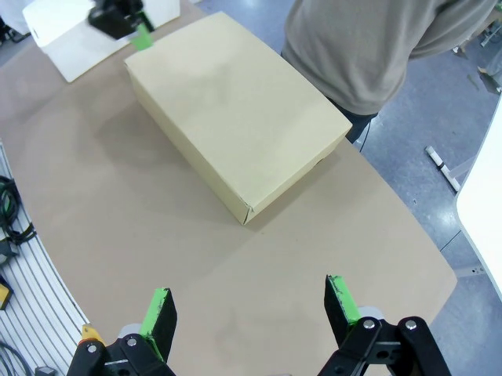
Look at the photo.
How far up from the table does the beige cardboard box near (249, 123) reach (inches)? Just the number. 5.0
